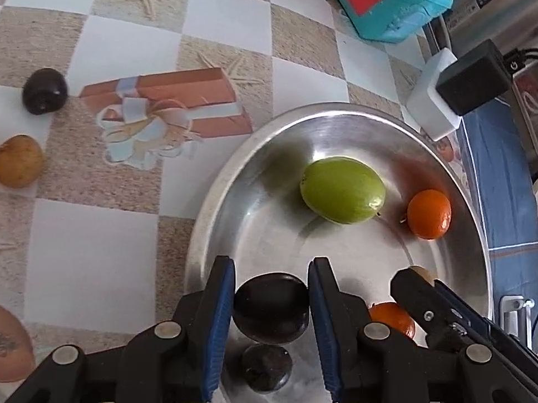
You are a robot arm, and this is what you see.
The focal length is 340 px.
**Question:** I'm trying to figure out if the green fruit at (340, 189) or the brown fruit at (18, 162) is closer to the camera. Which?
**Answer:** The brown fruit

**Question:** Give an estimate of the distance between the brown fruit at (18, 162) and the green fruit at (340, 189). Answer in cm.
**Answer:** 17 centimeters

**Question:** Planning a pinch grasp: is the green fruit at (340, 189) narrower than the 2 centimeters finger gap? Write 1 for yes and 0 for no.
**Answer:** 0

